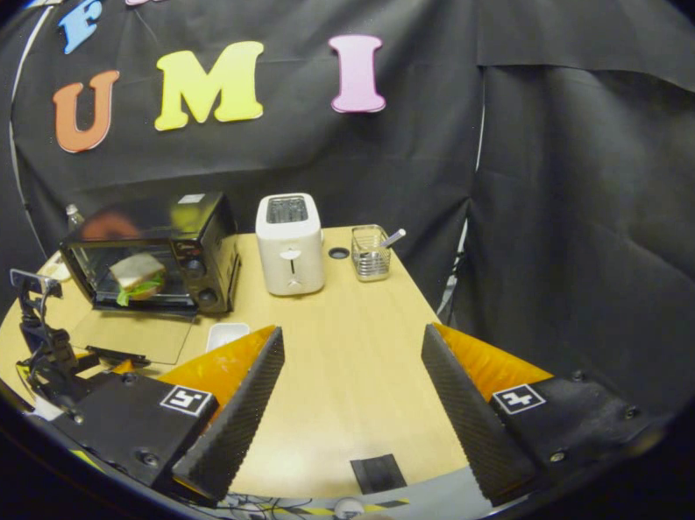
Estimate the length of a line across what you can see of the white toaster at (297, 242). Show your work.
Physical size ≈ 12.3 cm
Edges: (259, 249), (323, 238)
Size in pixels = √((323 - 259)² + (249 - 238)²) = 65 px
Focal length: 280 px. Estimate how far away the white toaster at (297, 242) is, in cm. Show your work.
Distance = focal length · physical size / size in pixels = 280 · 12.3 / 65 = 53.0 cm
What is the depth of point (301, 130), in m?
0.77
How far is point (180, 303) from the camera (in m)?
0.47
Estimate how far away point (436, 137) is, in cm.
84.2
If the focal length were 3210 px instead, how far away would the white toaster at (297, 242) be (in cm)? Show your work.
Distance = focal length · physical size / size in pixels = 3210 · 12.3 / 65 = 607.4 cm
